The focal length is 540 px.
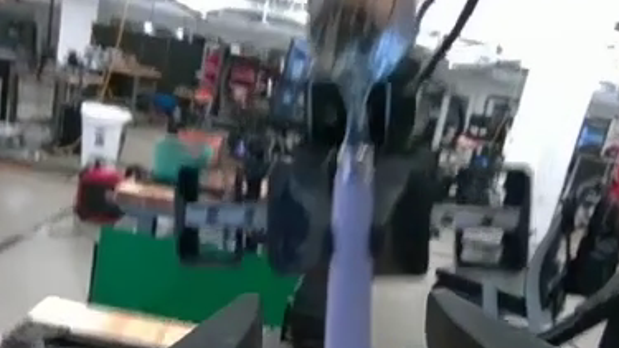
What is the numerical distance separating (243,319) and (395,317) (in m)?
3.255

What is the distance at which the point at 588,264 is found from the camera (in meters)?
2.265

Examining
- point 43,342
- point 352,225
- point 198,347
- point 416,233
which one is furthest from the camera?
point 43,342

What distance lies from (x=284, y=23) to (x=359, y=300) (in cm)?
497.2

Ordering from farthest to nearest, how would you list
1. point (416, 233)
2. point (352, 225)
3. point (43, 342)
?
point (43, 342)
point (416, 233)
point (352, 225)

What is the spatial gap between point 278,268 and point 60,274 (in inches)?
120.99

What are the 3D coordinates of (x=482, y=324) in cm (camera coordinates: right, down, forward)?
(2.9, 2.5, 8.6)

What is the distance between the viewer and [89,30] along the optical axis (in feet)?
16.645

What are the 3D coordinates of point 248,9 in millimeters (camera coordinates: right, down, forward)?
(-555, -1478, 4971)

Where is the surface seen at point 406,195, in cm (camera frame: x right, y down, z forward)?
(4.8, 1.1, 26.5)

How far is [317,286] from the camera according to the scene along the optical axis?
0.605 meters

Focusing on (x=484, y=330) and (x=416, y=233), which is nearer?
(x=484, y=330)

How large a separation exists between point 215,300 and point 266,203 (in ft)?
4.568

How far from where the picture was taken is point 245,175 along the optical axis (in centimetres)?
30.0

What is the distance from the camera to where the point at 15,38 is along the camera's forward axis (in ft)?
16.709

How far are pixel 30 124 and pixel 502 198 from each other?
572.5cm

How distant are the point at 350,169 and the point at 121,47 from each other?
5.336 meters

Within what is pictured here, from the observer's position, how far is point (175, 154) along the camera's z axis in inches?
76.45

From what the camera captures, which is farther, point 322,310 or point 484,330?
point 322,310

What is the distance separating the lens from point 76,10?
505.5 cm

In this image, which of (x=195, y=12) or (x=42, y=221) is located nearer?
(x=42, y=221)

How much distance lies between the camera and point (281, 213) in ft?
0.875

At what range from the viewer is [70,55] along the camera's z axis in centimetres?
512.1
